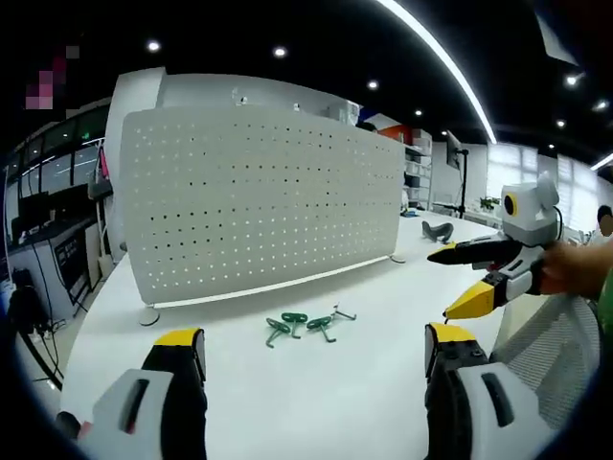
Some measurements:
depth of the point at <193, 175> = 0.29 m.
lens-to-point at <473, 160> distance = 3.98 m.
the point at <416, 333> or the point at <169, 89> farther away = The point at <169, 89>.
range to the point at <200, 102> = 1.98 m.
the point at <419, 191> depth estimate = 4.21 m.
measured depth of the point at <366, 162> = 0.48 m.
